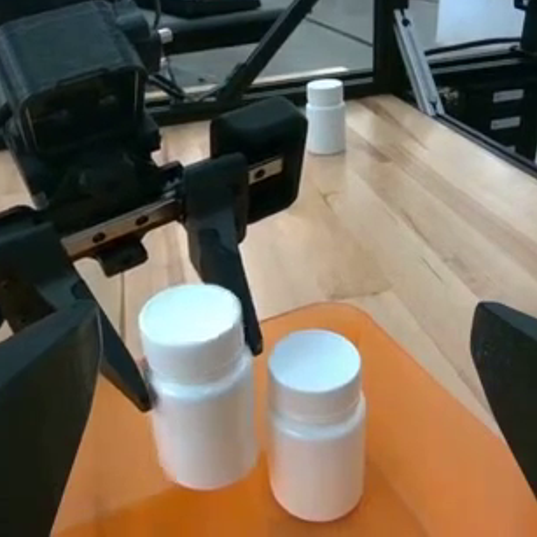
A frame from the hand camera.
range to the white cap located at (315, 359):
220 millimetres
the bottle located at (191, 333) - width:
35 millimetres
object width the white cap located at (315, 359):
33 millimetres
the white cap located at (315, 359) to the bottle located at (191, 333) dist:
57 millimetres
